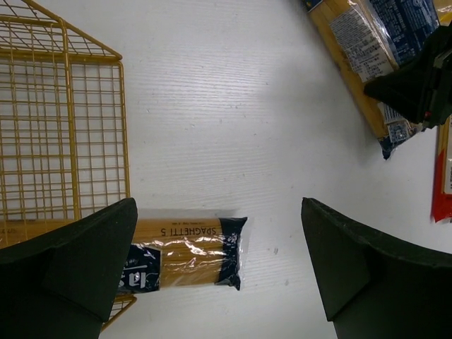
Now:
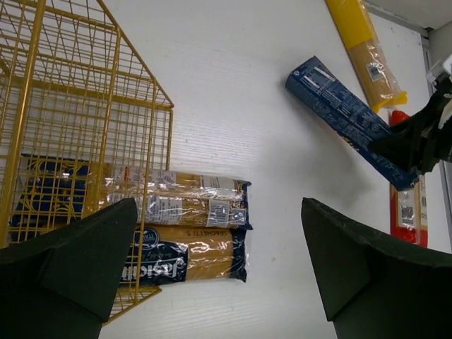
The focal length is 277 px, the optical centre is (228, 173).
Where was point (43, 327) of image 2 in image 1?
on the gripper
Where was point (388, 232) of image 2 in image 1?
[429, 200]
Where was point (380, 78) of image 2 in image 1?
out of view
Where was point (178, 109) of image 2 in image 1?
[131, 64]
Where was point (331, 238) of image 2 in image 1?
on the gripper
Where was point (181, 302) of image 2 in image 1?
[159, 312]
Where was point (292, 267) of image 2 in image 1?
[300, 256]
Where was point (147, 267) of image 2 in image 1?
hidden
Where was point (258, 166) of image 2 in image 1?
[251, 133]
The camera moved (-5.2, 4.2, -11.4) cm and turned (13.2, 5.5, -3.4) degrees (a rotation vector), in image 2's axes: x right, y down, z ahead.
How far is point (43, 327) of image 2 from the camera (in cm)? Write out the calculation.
Match in image 1: it moves with the camera, so can't triangulate
Depth ~ 7.8 cm
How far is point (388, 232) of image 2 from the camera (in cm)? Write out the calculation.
Match in image 1: (429, 200)
Lens distortion: small
Corrected for the turn = (429, 200) rotated by (-13.2, -5.5, 3.4) degrees = (396, 275)
Disparity in y = 275 - 232 = 43 px
Pixels from centre = 275 - 173 = 102 px
Depth = (focal length * move down - pixels from centre * move ahead) / disparity = (277 * 4.2 - 102 * (-11.4)) / 43 = (1163.4 - (-1162.8)) / 43 = 2326.2 / 43 = 54.1 cm
